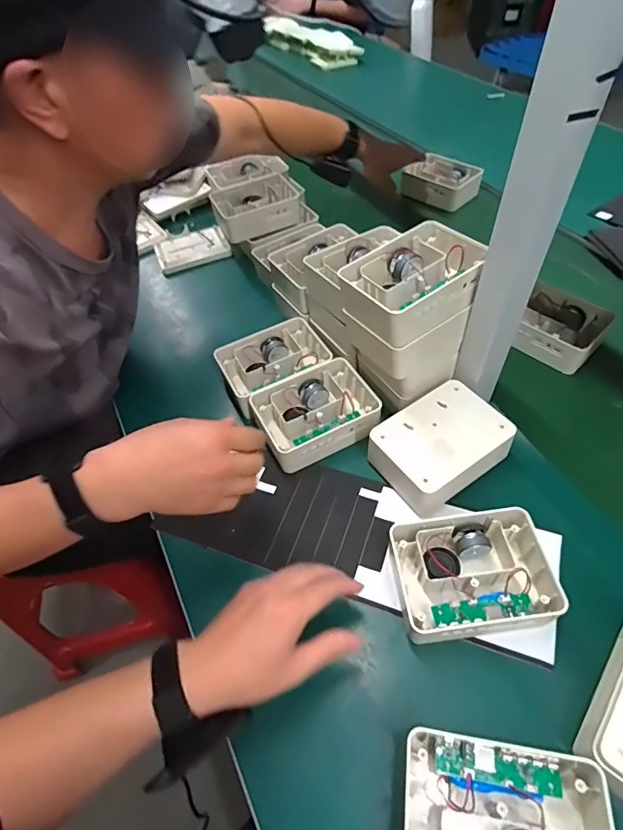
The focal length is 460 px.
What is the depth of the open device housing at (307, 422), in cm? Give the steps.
Endpoints: (267, 446), (376, 394)
Real size ≈ 15.5 cm
Apparent size = sqrt((376 - 267)^2 + (446 - 394)^2) = 121 px
Depth = focal length * real size / apparent size = 460 * 15.5 / 121 = 58.9 cm
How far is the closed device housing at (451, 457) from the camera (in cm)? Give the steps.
Endpoints: (392, 487), (490, 404)
Real size ≈ 15.1 cm
Apparent size = sqrt((490 - 392)^2 + (487 - 404)^2) = 128 px
Depth = focal length * real size / apparent size = 460 * 15.1 / 128 = 54.3 cm
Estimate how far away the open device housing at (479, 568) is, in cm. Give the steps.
Endpoints: (398, 587), (548, 561)
Real size ≈ 15.2 cm
Apparent size = sqrt((548 - 398)^2 + (587 - 561)^2) = 152 px
Depth = focal length * real size / apparent size = 460 * 15.2 / 152 = 46.0 cm
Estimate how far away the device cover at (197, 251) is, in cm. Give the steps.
Endpoints: (157, 260), (227, 240)
Real size ≈ 13.9 cm
Apparent size = sqrt((227 - 157)^2 + (260 - 240)^2) = 73 px
Depth = focal length * real size / apparent size = 460 * 13.9 / 73 = 87.6 cm
